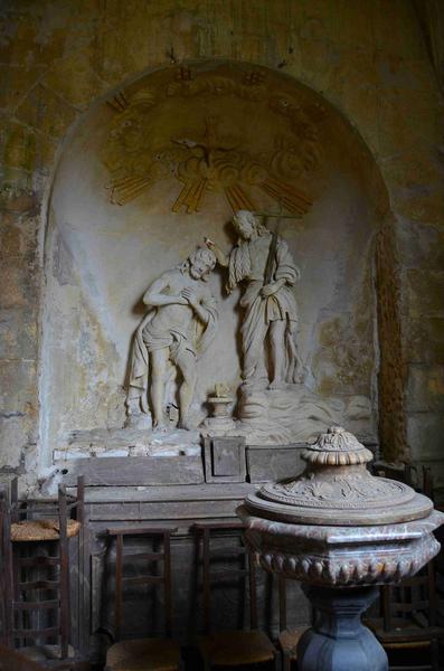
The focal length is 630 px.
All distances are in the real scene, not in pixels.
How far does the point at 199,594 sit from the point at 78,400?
1867 mm

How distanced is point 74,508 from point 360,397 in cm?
250

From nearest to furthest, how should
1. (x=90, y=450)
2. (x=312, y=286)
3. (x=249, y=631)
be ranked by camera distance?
(x=249, y=631) → (x=90, y=450) → (x=312, y=286)

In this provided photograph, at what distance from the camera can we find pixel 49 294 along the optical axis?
485cm

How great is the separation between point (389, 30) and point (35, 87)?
113 inches

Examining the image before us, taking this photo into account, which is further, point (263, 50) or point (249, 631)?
point (263, 50)

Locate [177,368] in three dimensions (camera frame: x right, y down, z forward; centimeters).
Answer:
(-38, 28, 535)

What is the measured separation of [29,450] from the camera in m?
4.36

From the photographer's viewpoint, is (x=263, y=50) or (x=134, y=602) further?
(x=263, y=50)

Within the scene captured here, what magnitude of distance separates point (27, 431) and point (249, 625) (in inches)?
77.2

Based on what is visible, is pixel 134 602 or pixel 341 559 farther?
pixel 134 602

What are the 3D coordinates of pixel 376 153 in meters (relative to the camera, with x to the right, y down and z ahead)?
(1.22, -1.43, 5.01)

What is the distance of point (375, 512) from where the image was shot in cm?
230

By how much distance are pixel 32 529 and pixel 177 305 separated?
220cm

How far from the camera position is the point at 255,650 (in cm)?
346

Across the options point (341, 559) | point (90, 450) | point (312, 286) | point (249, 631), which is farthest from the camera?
point (312, 286)

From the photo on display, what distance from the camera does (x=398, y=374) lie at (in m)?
4.91

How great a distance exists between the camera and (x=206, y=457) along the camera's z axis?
4629 mm

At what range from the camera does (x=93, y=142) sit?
5.14 metres

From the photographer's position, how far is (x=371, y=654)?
97.9 inches

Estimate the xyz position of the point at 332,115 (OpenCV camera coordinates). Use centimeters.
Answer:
(90, -178, 514)

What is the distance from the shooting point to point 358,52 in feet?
16.9

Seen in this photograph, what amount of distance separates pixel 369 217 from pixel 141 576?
10.9ft
